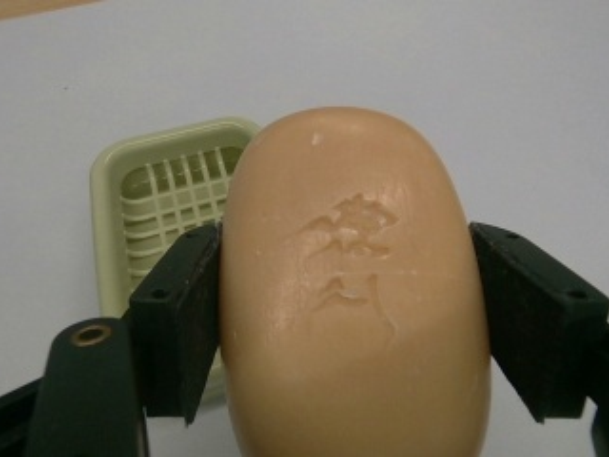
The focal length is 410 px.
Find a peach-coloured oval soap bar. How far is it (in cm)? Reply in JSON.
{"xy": [354, 330], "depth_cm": 7.3}
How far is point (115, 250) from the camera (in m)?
0.169
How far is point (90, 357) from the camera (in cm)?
6.1
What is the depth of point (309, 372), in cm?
7.2
